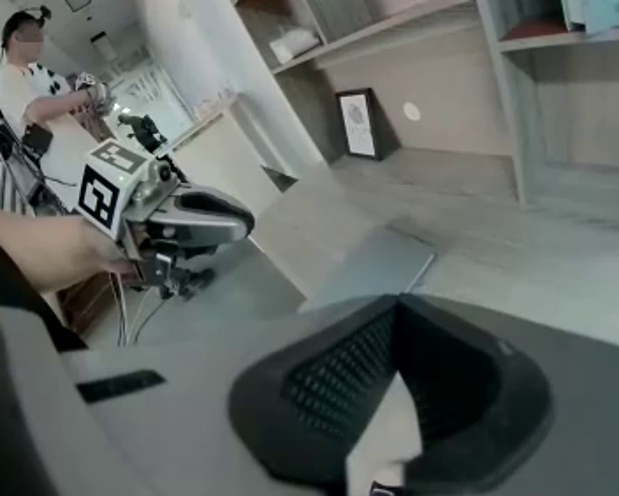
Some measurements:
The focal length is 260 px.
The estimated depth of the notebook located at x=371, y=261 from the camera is 18.8 in.
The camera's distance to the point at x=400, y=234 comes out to 18.7 in.
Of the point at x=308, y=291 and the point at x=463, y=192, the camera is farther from the point at x=308, y=291.
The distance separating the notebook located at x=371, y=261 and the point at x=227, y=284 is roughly 50.6 in.
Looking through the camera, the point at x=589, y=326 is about 8.0 in away.
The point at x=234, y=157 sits 47.4 in from the camera.
